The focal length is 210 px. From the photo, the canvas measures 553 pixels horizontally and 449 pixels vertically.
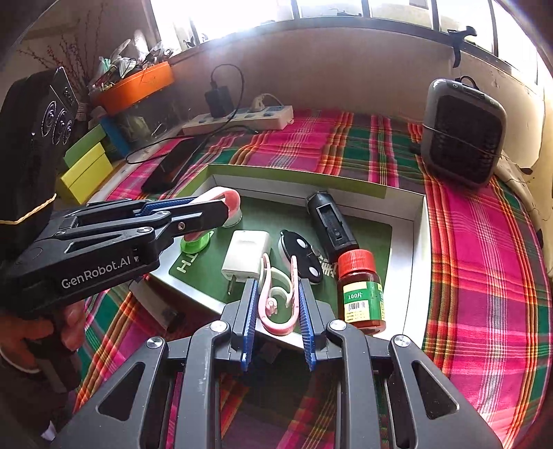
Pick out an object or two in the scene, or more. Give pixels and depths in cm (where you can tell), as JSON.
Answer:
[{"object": "red-capped bottle", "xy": [359, 290], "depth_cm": 12.0}, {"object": "white charger", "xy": [245, 256], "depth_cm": 16.4}, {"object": "black key fob", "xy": [301, 256]}, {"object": "pink hook-shaped clip", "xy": [277, 304]}, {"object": "orange basket", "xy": [138, 85], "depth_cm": 35.5}]

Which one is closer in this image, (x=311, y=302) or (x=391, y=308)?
(x=311, y=302)

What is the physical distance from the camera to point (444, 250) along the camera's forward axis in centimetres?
15.3

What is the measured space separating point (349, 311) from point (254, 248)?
87mm

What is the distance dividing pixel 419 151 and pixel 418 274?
22.8cm

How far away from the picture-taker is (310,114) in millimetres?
394

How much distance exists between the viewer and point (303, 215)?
209mm

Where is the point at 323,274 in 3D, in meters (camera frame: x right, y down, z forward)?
(0.038, 0.034, 0.161)

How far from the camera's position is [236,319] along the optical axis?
0.083 m

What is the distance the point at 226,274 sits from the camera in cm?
16.6

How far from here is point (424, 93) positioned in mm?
270

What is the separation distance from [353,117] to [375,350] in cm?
41.8

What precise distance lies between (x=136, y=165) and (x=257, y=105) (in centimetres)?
31.2

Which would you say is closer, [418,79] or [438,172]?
[438,172]

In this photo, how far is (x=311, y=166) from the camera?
0.267 metres

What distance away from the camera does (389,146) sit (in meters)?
0.279

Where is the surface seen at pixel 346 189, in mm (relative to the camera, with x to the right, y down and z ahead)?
(67, -40, 189)

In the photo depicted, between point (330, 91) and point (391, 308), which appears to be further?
point (330, 91)
